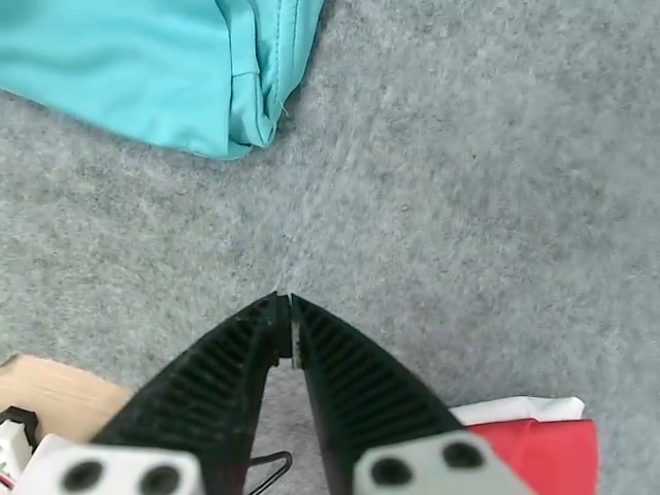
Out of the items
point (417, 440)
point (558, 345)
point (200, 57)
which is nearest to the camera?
point (417, 440)

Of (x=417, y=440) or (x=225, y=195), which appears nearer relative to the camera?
(x=417, y=440)

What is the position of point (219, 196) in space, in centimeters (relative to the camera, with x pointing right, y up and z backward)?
(-5.4, 2.3, -24.2)

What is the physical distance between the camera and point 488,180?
259 mm

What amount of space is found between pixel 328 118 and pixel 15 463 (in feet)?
0.81

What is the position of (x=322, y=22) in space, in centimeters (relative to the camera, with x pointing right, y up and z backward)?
(0.0, 10.6, -22.7)

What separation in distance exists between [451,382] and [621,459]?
150 mm

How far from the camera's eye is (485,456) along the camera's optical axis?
7.7 cm

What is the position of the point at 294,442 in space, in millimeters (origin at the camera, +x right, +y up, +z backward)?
(-17, -123, -287)

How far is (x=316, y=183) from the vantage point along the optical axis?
247 millimetres

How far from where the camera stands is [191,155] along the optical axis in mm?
235

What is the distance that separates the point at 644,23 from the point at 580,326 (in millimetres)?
175

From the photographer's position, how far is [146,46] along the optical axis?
0.22 meters

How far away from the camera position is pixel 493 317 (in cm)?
28.3

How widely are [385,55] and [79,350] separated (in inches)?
8.80

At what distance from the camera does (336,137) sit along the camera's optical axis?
0.795 ft

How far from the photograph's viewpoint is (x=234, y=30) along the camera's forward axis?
0.730ft

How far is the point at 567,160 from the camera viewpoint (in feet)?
0.86

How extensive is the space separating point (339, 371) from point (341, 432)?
1.8 centimetres

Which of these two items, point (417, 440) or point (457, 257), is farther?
point (457, 257)

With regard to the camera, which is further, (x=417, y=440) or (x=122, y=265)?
(x=122, y=265)

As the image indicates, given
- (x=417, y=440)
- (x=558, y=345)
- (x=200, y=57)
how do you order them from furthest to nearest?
(x=558, y=345)
(x=200, y=57)
(x=417, y=440)

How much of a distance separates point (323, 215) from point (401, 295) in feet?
0.22
